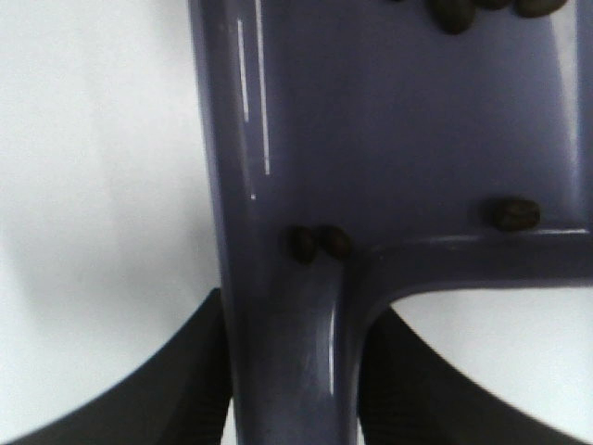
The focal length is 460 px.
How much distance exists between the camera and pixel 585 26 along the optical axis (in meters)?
0.107

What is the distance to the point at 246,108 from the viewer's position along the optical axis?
11.8 cm

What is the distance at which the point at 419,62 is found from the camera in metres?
0.112

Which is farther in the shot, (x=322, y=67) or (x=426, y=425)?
(x=322, y=67)

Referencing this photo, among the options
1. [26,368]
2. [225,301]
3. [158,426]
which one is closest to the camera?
[158,426]

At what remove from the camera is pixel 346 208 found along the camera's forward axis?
121mm

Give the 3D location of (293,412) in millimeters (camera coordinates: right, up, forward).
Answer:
(0, -58, 128)

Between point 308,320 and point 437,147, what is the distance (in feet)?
0.188

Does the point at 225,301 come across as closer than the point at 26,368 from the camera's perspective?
Yes

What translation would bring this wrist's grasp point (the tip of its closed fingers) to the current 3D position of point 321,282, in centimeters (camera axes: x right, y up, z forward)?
(0.7, 1.0, 0.4)

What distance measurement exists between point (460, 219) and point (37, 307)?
126 millimetres

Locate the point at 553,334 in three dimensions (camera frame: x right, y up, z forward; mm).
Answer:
(73, -37, 131)

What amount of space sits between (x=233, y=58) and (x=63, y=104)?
0.153 feet

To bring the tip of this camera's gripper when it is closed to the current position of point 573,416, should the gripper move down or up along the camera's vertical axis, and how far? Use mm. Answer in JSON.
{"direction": "down", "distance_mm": 33}

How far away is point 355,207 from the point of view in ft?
0.398

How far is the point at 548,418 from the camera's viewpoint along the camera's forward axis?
14.0 centimetres

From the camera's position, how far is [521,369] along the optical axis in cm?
13.5

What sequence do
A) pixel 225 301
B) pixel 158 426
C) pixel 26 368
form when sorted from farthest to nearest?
pixel 26 368
pixel 225 301
pixel 158 426

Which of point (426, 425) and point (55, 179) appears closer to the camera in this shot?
point (426, 425)

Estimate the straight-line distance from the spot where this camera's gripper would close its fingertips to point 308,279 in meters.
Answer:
0.012

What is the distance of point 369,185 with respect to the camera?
0.120 m

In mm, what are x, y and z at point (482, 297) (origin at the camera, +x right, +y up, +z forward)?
(52, -26, 127)

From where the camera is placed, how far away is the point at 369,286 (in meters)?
0.117

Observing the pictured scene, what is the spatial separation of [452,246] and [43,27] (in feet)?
0.387

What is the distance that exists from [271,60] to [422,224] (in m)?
0.058

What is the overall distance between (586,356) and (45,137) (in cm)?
16.3

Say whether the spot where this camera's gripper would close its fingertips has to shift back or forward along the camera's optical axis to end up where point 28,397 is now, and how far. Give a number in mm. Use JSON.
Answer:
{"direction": "forward", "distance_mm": 29}
